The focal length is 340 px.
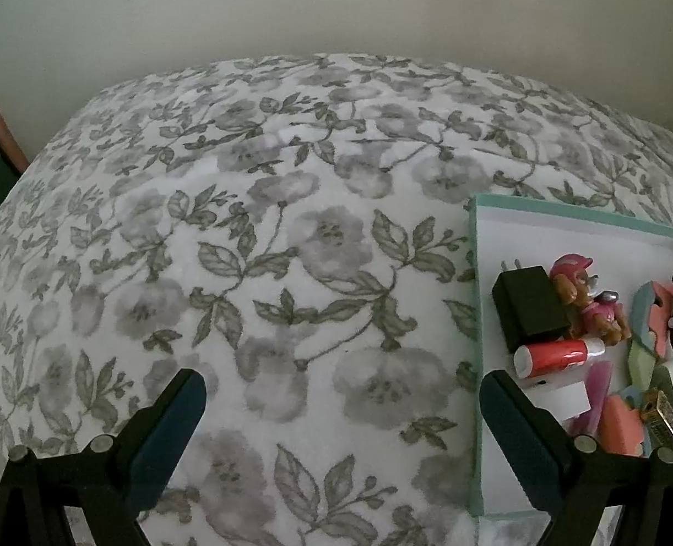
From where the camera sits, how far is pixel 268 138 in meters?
0.340

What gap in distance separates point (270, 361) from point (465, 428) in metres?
0.138

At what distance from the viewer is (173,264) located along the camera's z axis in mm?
278

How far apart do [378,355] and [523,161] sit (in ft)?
0.815

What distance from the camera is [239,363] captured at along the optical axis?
0.742ft

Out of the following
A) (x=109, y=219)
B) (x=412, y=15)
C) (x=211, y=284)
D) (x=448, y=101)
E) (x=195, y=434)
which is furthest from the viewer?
(x=412, y=15)

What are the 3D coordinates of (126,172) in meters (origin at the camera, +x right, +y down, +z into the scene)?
(-0.274, -0.132, 0.367)

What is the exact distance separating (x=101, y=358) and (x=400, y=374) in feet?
0.808

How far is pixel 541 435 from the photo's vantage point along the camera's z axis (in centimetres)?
6.9

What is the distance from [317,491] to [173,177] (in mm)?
330

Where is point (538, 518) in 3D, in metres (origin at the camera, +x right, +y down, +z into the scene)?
(0.129, 0.157, 0.144)

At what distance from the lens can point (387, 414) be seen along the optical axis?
7.84 inches

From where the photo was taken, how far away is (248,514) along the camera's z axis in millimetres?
169

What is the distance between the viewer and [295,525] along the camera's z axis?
0.165m

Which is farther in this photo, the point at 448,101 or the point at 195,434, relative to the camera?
the point at 448,101

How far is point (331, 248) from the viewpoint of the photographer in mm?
270

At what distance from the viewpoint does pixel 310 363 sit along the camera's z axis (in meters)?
0.222

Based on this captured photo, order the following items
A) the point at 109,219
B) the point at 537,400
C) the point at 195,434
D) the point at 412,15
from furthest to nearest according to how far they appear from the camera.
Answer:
the point at 412,15 → the point at 109,219 → the point at 195,434 → the point at 537,400

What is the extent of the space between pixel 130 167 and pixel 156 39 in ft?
1.290

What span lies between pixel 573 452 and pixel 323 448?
0.161 metres

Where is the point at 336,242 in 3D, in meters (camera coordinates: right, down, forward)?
(0.000, -0.024, 0.272)

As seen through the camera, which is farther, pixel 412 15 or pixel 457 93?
pixel 412 15

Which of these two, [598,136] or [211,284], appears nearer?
[211,284]
